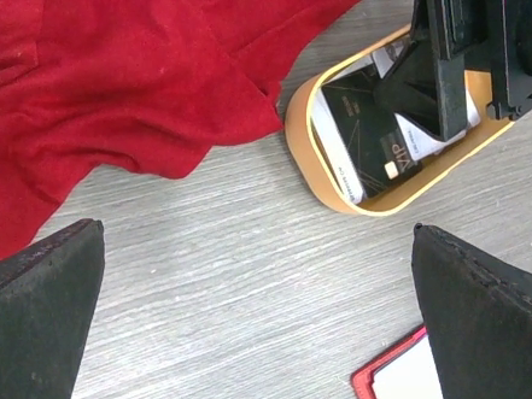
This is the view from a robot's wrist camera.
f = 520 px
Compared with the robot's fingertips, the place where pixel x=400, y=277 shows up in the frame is lower.
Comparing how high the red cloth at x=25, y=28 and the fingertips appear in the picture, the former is higher.
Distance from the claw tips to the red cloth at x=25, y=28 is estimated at 20.6 cm.
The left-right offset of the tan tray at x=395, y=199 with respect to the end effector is 9.1 cm to the right.
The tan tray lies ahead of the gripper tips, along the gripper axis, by 13.0 cm.
